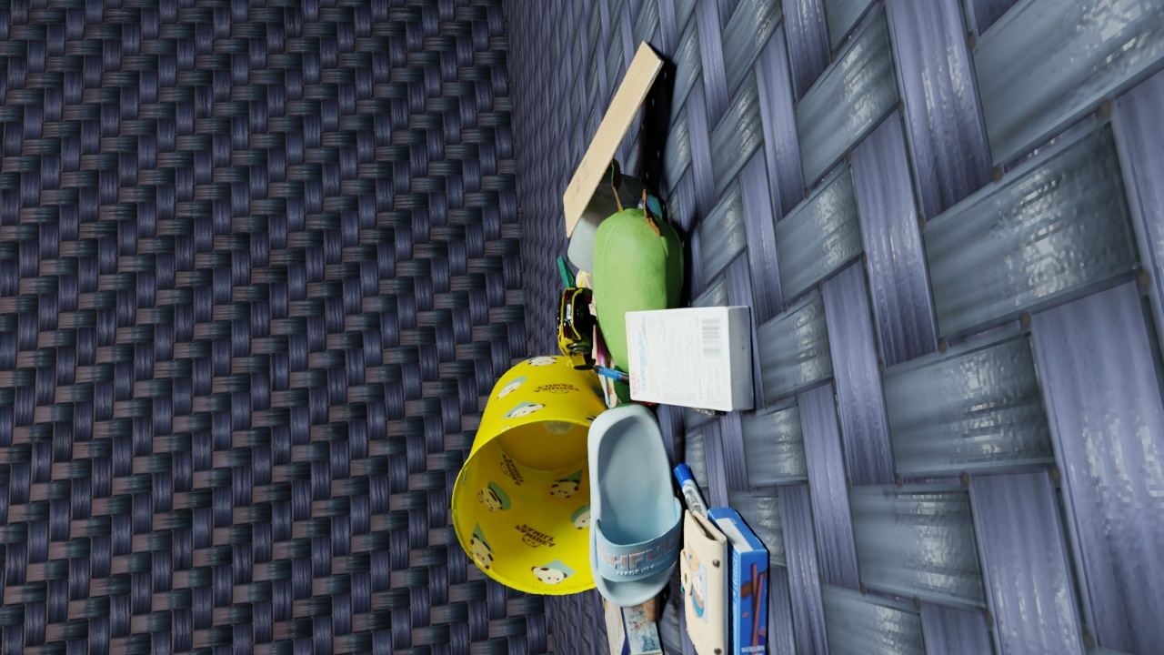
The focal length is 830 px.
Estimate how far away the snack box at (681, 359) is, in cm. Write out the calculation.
Endpoints: (627, 359), (752, 359)
Real size: about 10.9 cm
Apparent size = 752 - 627 = 125 px
Depth = focal length * real size / apparent size = 830 * 10.9 / 125 = 72.4 cm
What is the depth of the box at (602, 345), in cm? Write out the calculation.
Endpoints: (578, 270), (618, 406)
Real size: about 17.4 cm
Apparent size = sqrt((618 - 578)^2 + (406 - 270)^2) = 142 px
Depth = focal length * real size / apparent size = 830 * 17.4 / 142 = 101.7 cm
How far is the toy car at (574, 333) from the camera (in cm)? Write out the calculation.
Endpoints: (576, 287), (576, 369)
Real size: about 9.3 cm
Apparent size = 369 - 287 = 82 px
Depth = focal length * real size / apparent size = 830 * 9.3 / 82 = 94.1 cm
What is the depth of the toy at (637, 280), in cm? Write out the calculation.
Endpoints: (616, 163), (616, 370)
Real size: about 21.7 cm
Apparent size = 370 - 163 = 207 px
Depth = focal length * real size / apparent size = 830 * 21.7 / 207 = 87.0 cm
